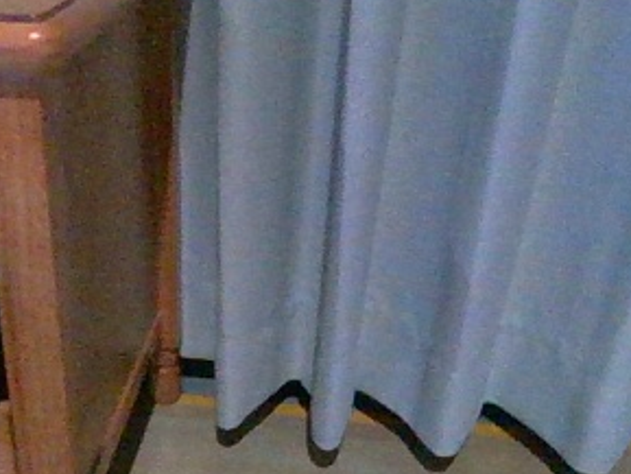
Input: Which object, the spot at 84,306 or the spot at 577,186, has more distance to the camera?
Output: the spot at 577,186
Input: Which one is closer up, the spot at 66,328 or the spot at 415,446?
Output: the spot at 66,328
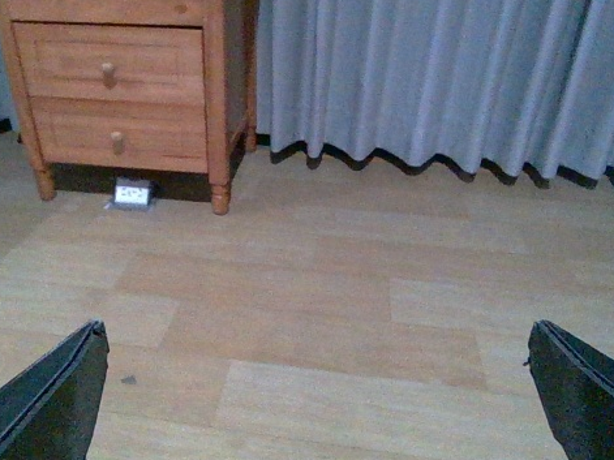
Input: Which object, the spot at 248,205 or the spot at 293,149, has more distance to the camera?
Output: the spot at 293,149
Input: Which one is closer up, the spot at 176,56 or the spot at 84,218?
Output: the spot at 176,56
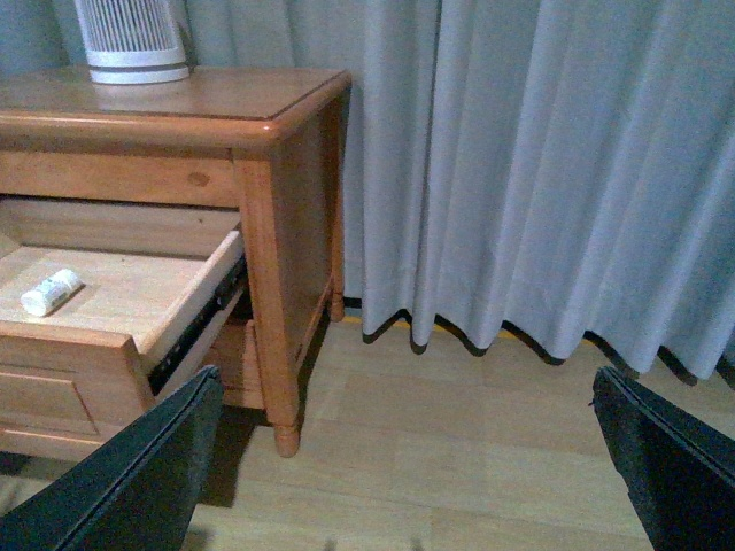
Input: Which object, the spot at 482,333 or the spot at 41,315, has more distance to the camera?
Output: the spot at 482,333
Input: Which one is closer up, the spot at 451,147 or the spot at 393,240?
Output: the spot at 451,147
